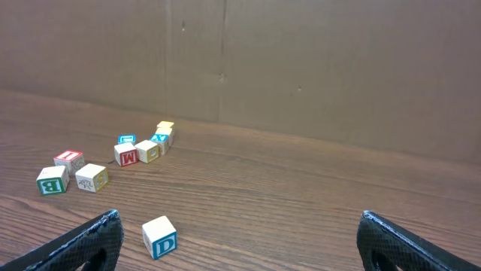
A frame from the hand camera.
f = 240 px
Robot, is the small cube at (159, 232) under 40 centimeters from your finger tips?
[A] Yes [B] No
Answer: A
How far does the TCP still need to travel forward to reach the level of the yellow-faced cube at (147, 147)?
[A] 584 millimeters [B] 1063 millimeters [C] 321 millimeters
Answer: C
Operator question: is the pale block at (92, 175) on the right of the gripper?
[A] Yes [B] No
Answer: B
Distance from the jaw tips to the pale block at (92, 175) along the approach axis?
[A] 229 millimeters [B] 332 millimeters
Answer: A
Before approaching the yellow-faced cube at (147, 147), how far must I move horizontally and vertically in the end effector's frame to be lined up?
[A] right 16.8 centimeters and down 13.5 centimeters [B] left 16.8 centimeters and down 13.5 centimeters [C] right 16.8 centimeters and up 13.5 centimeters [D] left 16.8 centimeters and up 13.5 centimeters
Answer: B
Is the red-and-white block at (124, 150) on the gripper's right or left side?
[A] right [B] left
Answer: B
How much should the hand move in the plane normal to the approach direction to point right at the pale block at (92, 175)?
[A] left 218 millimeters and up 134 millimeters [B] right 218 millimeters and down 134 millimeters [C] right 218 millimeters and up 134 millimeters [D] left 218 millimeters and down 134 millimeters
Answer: D
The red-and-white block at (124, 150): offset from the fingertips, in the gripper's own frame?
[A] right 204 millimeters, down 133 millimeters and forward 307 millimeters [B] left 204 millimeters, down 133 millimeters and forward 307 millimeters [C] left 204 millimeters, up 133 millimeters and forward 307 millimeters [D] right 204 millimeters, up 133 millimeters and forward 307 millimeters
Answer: B
